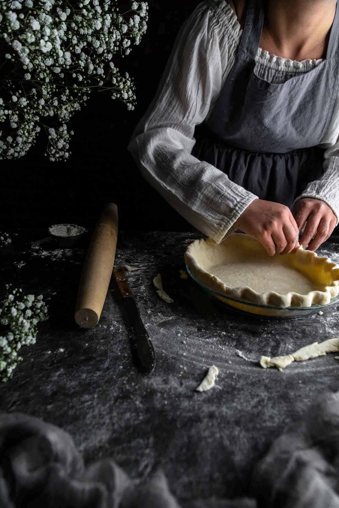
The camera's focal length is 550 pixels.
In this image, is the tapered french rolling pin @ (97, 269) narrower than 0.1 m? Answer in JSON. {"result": true}
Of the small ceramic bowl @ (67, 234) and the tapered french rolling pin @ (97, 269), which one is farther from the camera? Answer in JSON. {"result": "small ceramic bowl"}
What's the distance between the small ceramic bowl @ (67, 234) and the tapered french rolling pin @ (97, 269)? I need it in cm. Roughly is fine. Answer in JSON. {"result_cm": 23}
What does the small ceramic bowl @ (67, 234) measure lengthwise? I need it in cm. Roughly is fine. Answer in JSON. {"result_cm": 7}
